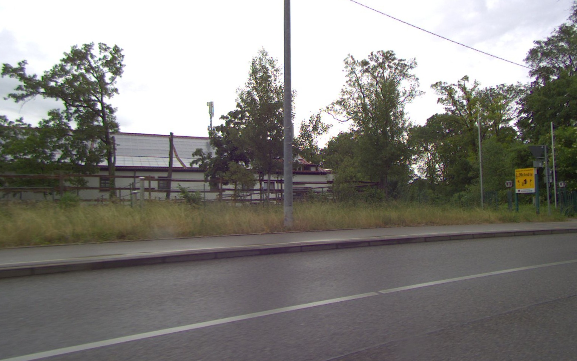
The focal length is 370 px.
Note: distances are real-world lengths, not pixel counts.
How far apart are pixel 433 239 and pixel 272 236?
432 centimetres

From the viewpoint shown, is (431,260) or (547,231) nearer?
(431,260)

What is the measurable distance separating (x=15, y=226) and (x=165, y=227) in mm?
3442

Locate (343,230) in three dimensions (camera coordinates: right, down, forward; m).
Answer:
(1.66, 1.46, 11.27)

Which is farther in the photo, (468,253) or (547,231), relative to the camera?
(547,231)

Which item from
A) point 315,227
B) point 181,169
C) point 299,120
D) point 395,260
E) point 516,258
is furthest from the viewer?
point 181,169

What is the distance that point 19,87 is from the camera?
35.0 metres

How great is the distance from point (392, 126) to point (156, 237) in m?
17.2

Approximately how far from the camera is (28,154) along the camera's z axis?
38.7 meters

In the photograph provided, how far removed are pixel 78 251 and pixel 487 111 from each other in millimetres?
63485

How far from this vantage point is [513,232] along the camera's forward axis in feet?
39.6

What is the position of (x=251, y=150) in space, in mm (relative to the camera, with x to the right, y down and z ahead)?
(-1924, -1511, 19186)

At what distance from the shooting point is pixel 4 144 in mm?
34463

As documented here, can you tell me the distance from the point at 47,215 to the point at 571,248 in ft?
43.3

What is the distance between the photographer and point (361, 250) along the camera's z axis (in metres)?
8.18

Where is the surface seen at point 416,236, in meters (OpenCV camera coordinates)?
(3.42, 1.45, 10.13)

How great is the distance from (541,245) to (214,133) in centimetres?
2762

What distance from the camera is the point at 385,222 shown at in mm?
13874

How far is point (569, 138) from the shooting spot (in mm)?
26725

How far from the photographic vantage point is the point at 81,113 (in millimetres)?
36343

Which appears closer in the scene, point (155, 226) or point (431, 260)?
point (431, 260)

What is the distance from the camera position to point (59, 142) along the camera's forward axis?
35.4m

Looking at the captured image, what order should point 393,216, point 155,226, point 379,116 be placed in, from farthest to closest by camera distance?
point 379,116 → point 393,216 → point 155,226
